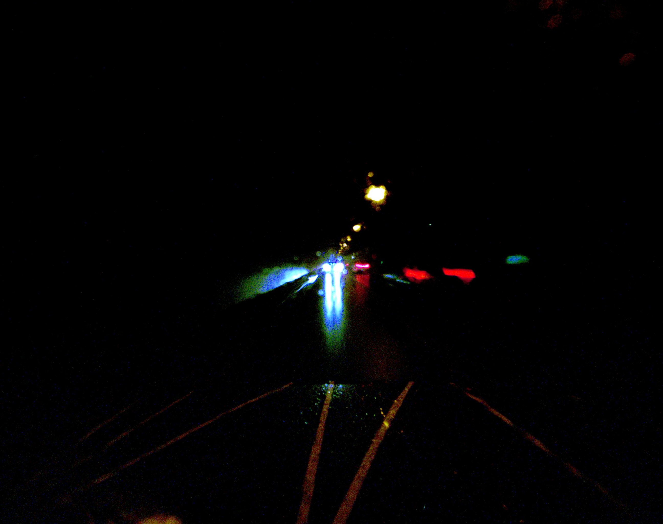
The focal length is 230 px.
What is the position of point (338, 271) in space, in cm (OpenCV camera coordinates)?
(85, 114, 3766)

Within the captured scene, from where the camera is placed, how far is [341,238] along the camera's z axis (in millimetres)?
34685

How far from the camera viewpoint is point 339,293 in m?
12.1

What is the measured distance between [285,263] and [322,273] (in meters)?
17.0

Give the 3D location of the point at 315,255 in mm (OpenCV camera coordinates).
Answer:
(-3151, -1647, 41901)

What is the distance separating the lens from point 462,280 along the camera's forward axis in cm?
621

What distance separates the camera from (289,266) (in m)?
17.7

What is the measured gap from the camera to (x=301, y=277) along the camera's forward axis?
22.9 meters

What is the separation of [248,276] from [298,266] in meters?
12.7

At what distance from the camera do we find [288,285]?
51.7ft

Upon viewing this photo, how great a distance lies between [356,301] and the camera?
964 centimetres

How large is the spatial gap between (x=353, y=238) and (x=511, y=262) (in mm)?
27746

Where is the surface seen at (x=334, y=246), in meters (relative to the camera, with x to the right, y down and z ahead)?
(0.39, -4.07, 52.02)

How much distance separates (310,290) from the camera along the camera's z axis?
14472 mm

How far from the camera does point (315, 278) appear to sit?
81.4ft
